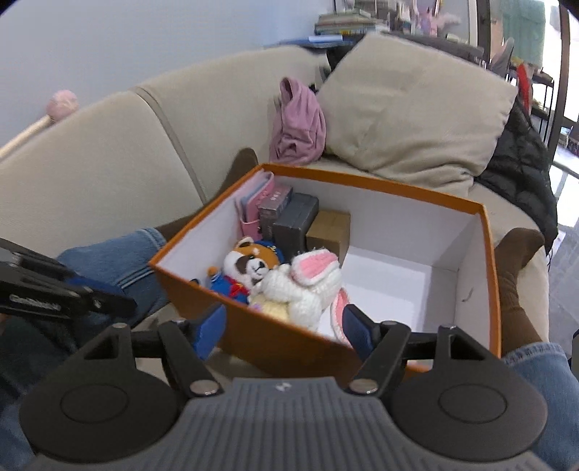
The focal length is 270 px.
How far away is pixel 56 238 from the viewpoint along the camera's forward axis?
12.36 inches

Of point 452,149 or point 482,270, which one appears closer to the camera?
point 482,270

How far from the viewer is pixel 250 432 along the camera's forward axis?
0.042 m

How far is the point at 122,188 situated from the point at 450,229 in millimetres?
505

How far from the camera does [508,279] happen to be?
0.895ft

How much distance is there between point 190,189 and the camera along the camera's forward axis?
1.688ft

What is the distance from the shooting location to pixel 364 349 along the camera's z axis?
0.096 meters

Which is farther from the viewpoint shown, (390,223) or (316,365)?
(390,223)

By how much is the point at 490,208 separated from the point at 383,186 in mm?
298

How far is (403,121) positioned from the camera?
1.506ft

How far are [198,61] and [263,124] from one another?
0.340m

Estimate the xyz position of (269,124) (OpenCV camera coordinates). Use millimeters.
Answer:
(-35, -277, 576)

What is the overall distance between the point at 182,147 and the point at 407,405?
54.8 cm

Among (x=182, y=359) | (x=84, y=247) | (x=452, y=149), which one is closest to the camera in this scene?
(x=182, y=359)

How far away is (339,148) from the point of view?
0.509 m

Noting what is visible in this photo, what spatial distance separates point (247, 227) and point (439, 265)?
258 millimetres

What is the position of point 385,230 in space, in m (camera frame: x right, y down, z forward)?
(0.132, -0.022, 0.341)

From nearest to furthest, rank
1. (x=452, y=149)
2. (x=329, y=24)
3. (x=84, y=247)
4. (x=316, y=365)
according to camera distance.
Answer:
(x=316, y=365)
(x=84, y=247)
(x=452, y=149)
(x=329, y=24)

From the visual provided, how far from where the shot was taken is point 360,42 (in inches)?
20.39

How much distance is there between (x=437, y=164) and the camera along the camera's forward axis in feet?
1.395

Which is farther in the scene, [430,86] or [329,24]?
[329,24]

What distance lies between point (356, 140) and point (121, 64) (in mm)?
579

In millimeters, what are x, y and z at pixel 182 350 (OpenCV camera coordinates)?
(-30, 30, 73)
